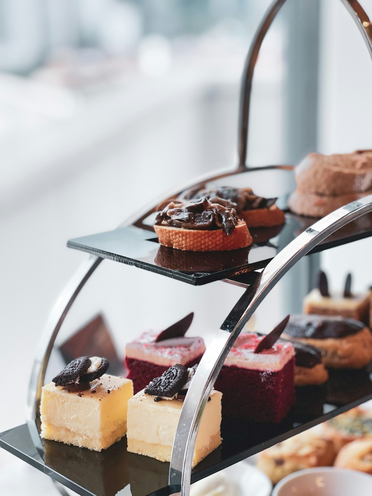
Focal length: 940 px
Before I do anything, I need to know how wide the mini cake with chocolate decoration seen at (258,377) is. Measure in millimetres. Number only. 38
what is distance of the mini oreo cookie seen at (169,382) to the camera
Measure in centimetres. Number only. 42.2
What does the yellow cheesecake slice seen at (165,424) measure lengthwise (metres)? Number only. 0.041
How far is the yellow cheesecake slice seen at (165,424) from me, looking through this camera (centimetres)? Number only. 42.1
